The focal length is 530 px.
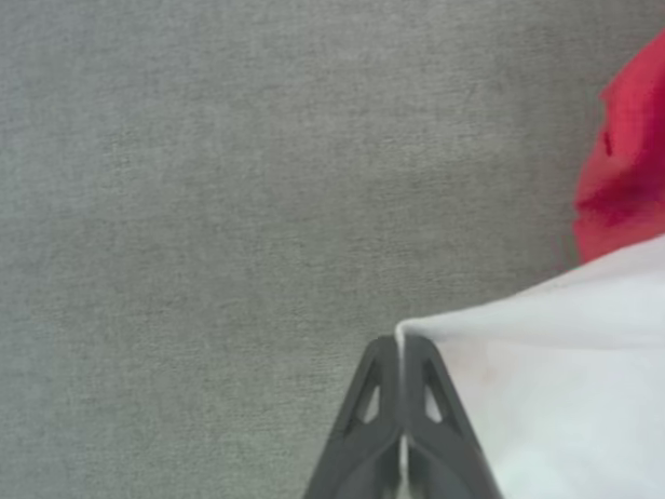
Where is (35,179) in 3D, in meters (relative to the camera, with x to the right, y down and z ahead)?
(-0.122, -0.029, 0.239)

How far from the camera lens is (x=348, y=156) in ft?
0.69

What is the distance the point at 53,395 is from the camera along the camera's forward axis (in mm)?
228

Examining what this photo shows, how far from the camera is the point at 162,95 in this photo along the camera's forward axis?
0.23 m

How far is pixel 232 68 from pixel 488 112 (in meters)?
0.10

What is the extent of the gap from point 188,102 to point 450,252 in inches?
4.83

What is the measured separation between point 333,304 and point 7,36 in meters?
0.19

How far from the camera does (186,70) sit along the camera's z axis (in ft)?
0.76

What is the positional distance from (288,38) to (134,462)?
0.18m

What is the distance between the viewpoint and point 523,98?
0.659 ft

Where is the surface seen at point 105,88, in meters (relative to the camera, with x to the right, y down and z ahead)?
(-0.093, -0.067, 0.238)

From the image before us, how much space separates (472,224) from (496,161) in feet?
0.09

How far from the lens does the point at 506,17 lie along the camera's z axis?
0.21 m

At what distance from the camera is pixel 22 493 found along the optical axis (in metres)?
0.23

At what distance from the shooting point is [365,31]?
0.711 ft

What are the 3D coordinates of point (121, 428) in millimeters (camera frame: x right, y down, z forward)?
(-83, 71, 222)

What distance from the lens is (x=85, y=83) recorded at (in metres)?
0.24

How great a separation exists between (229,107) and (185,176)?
33 mm
